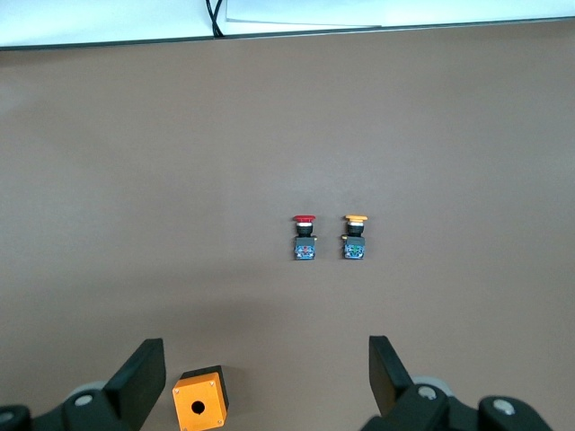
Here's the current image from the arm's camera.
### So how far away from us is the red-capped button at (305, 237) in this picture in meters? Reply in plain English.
Measured from the camera, the red-capped button at (305, 237) is 0.611 meters away.

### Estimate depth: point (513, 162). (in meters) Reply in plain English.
The distance from the camera to point (513, 162) comes out to 0.648 meters.

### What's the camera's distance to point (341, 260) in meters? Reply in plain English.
Seen from the camera, point (341, 260) lies at a depth of 0.639 meters.

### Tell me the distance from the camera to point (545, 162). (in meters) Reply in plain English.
Point (545, 162) appears at a camera distance of 0.649 meters.

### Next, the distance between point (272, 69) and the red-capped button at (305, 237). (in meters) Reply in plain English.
The distance separating point (272, 69) and the red-capped button at (305, 237) is roughly 0.314 meters.

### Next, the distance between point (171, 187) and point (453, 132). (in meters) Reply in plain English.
Point (171, 187) and point (453, 132) are 0.532 meters apart.

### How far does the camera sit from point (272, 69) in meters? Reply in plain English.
Looking through the camera, point (272, 69) is about 0.638 meters away.

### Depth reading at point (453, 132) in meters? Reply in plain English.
From the viewpoint of this photo, point (453, 132) is 0.646 meters away.

